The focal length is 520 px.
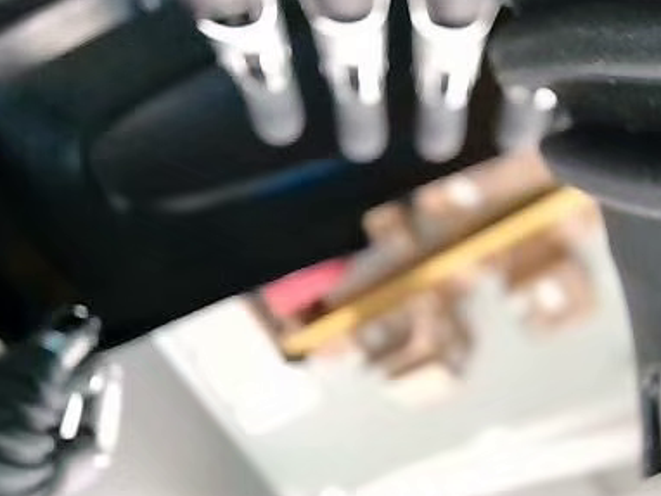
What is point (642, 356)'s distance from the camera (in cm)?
8.0

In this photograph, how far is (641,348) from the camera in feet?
0.259

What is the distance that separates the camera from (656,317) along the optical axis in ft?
0.233

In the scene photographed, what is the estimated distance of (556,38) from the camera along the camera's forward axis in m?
0.062

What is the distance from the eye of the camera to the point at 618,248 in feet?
0.242

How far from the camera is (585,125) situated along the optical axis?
2.70 inches

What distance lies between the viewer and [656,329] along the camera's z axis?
0.237ft

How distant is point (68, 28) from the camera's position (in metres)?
0.291
